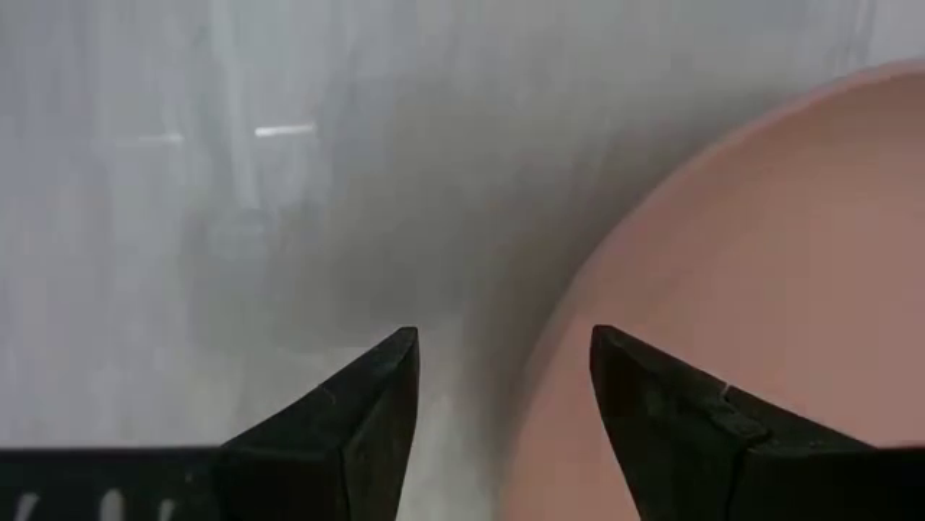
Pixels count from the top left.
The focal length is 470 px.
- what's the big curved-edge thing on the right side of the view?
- It looks like a smooth round plate or a similar shallow dish.
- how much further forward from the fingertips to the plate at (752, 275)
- Approximately 30 mm
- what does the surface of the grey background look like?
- It's shiny, with blurry streaks and a small bright glint near the upper left.
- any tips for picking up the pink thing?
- Grip it gently by the rim and keep it level.
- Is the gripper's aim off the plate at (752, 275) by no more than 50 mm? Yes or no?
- No
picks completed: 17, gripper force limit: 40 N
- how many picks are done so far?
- 17 picks
